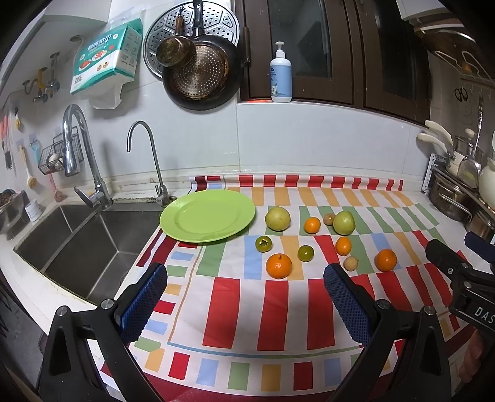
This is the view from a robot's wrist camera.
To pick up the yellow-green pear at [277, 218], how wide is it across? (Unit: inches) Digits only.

2.0

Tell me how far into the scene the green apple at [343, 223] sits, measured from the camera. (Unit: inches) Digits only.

13.4

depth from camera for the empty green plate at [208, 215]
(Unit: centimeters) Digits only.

43.7

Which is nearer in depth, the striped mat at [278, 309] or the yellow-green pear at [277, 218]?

striped mat

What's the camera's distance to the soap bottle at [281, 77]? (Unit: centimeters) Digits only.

41.5

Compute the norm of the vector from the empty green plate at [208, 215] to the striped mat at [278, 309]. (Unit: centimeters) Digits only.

27.1

